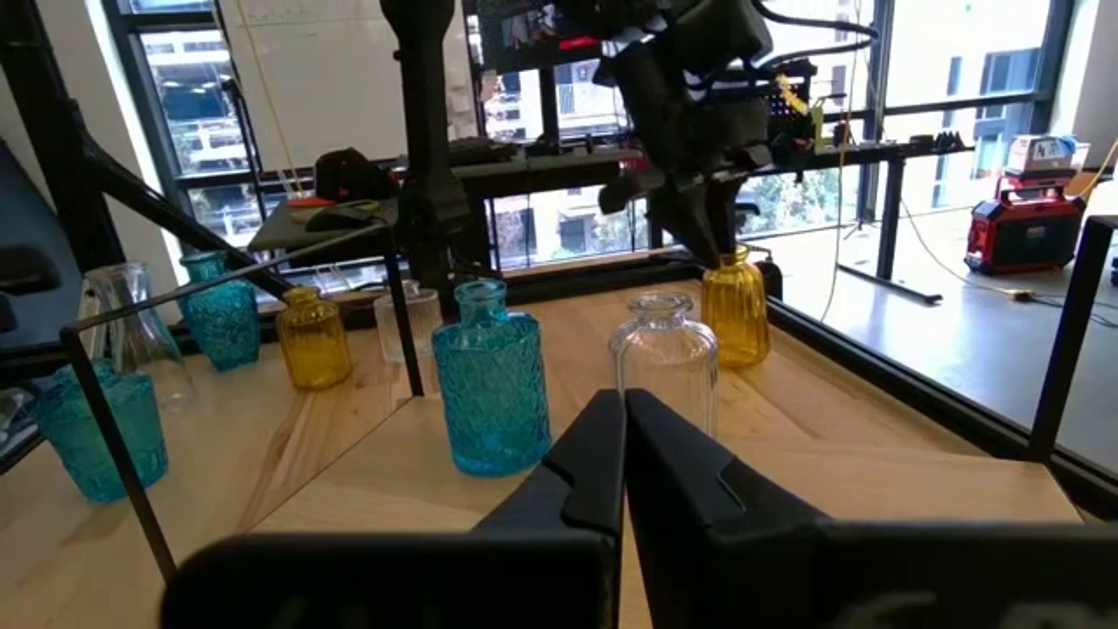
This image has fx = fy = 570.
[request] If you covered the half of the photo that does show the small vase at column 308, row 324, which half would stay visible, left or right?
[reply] right
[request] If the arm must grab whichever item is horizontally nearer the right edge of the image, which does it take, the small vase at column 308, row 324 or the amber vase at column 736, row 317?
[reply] the amber vase
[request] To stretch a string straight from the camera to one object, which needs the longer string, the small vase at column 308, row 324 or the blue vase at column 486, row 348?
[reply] the small vase
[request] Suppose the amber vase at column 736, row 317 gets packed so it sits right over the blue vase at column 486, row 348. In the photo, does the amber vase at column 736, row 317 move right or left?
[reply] left
